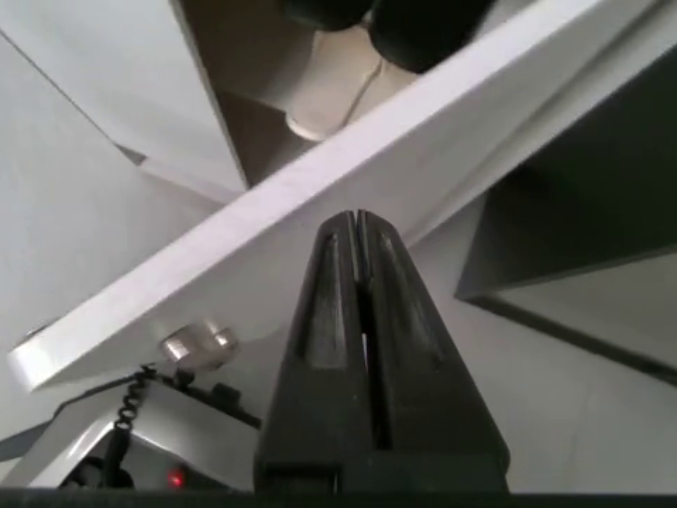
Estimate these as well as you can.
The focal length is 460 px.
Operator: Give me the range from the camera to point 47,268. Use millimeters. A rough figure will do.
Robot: 829 mm.
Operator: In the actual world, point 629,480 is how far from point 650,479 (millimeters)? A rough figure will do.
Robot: 41 mm.
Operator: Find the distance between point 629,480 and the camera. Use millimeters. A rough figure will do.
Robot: 864 mm.
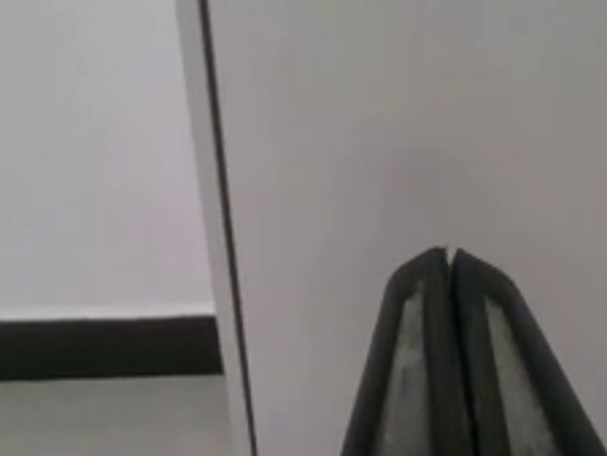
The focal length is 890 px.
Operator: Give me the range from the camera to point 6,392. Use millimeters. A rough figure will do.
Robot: 769 mm.
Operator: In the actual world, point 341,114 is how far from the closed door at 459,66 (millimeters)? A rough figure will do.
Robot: 49 mm.
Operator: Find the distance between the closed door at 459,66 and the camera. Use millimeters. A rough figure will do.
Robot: 342 mm.
